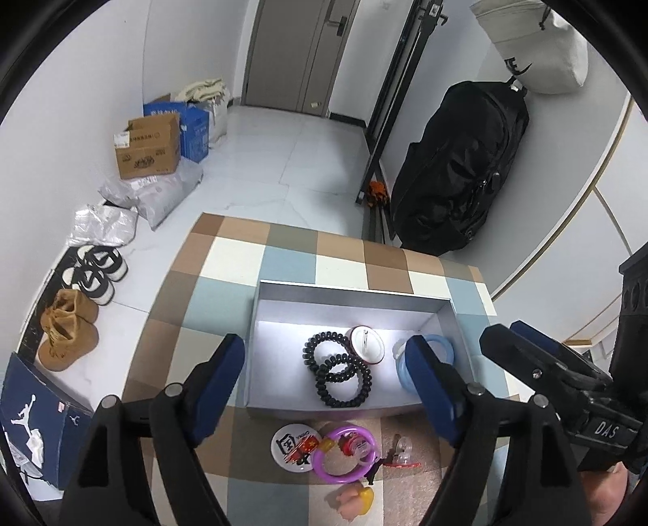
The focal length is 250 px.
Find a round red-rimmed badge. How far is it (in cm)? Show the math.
Location: (367, 346)
Edge pixels: (357, 325), (377, 363)
Span in pixels = √((377 - 357)² + (363 - 325)²) = 43 px
Actual span ≈ 4.2 cm
Depth = focal length × actual span / span in pixels = 250 × 4.2 / 43 = 24.4 cm
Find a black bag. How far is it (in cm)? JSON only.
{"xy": [458, 170], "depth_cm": 40.0}
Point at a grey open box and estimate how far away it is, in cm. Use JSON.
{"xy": [348, 292], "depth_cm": 20.7}
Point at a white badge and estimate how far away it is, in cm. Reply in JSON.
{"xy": [294, 441], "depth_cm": 16.5}
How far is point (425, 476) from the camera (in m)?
0.16
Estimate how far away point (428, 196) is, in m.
0.48
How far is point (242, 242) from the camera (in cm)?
29.1
